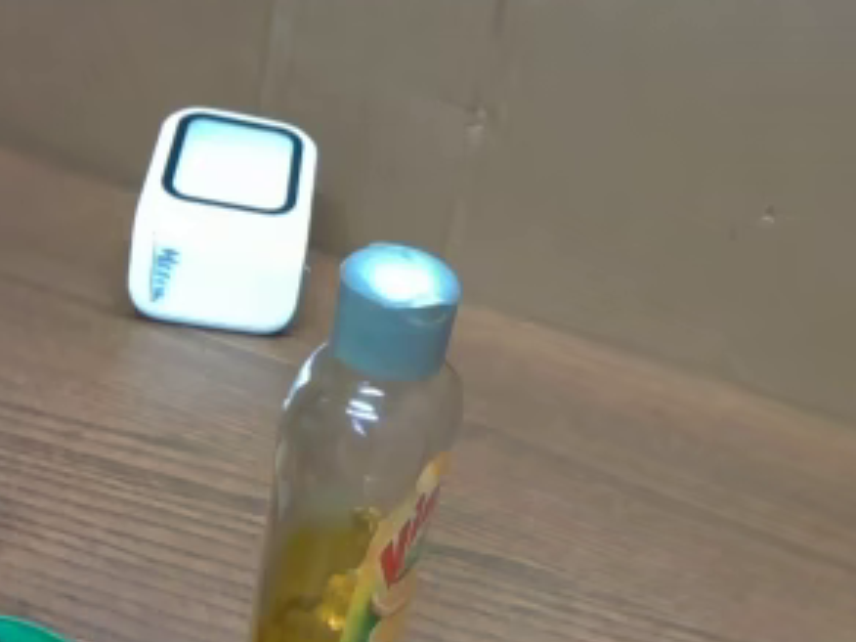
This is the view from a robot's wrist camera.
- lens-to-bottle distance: 24 centimetres.
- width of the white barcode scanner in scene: 9 centimetres.
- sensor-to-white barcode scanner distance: 51 centimetres.
